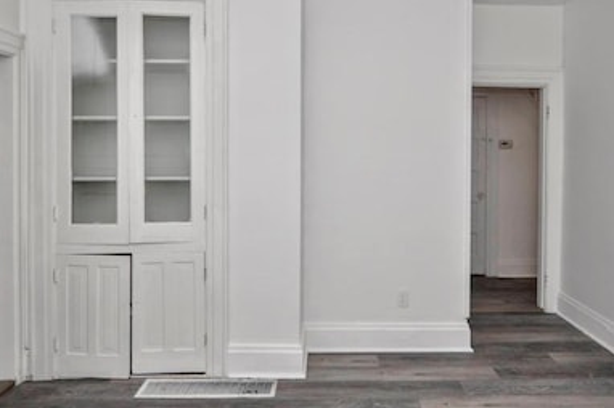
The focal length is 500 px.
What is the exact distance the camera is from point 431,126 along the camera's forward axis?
3426 mm

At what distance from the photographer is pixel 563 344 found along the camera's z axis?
11.8ft

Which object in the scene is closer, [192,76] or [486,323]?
[192,76]

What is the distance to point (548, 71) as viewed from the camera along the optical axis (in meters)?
4.04

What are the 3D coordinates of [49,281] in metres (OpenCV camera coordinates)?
(-1.55, 0.46, 3.22)

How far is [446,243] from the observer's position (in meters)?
3.51

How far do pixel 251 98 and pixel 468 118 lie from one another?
151cm

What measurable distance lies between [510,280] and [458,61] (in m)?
3.07

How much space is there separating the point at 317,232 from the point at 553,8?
9.14 feet

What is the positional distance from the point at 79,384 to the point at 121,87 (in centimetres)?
179

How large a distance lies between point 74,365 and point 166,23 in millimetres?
2168

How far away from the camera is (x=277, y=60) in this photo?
301 centimetres

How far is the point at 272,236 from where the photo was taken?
3140 millimetres

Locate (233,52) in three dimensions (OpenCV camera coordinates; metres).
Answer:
(-0.44, -0.93, 3.02)

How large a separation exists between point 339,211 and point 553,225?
78.6 inches

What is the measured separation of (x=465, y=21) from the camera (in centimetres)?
331

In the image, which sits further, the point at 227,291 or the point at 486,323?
the point at 486,323

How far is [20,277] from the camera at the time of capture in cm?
317

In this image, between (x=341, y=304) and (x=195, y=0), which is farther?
(x=341, y=304)

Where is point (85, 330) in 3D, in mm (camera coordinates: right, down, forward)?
(-1333, 755, 3245)

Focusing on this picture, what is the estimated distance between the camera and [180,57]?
10.2 feet
